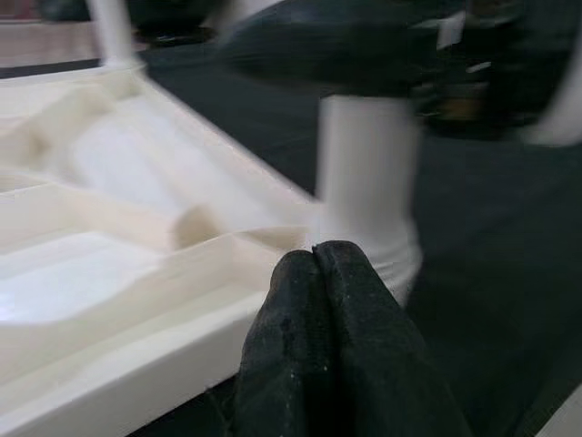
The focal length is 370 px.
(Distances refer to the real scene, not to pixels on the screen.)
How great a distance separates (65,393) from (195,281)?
0.055 metres

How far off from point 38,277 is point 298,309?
0.162m

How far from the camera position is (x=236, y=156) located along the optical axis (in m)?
0.249

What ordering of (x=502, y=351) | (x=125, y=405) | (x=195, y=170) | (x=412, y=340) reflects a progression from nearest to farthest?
1. (x=412, y=340)
2. (x=125, y=405)
3. (x=502, y=351)
4. (x=195, y=170)

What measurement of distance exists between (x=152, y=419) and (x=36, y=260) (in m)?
0.111

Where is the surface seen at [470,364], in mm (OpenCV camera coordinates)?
(74, 61, 154)

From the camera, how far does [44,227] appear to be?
20.0 cm

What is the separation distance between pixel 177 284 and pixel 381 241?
0.082m

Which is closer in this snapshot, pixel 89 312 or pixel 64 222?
pixel 89 312

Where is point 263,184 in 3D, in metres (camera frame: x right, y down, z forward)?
(-0.017, -0.020, 0.223)

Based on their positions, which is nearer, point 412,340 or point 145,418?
point 412,340

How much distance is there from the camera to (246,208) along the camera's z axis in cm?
21.5

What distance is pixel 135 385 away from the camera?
11.3 cm

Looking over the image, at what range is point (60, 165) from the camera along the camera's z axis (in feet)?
0.833

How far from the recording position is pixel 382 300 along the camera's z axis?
0.227 feet

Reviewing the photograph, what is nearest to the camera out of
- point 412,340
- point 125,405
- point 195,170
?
point 412,340

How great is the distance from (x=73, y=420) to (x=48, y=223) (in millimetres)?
131

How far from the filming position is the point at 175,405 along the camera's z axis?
0.407 feet

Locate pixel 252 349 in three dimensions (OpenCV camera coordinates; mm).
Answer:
(-7, 23, 64)

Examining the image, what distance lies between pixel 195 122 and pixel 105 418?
23.7 cm

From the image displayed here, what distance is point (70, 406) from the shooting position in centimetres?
10.2

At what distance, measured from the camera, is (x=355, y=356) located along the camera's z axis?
0.195 ft
